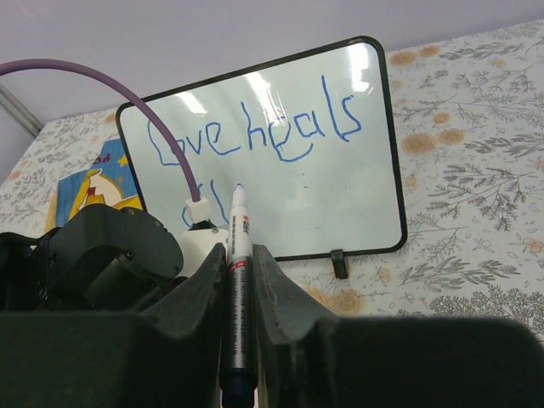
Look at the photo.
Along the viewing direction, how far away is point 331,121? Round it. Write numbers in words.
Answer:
thirty-six centimetres
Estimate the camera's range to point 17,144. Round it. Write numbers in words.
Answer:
eighty-eight centimetres
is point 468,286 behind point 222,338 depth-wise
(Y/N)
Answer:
Y
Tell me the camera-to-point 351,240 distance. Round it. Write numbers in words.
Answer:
thirty-nine centimetres
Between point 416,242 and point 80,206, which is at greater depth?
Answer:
point 80,206
